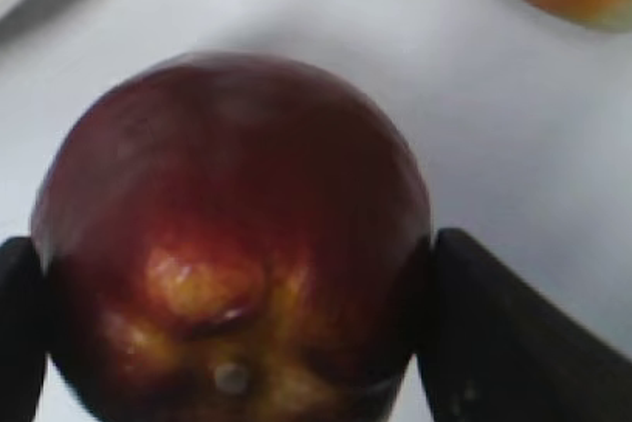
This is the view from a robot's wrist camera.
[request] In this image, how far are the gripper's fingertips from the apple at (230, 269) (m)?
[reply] 0.025 m
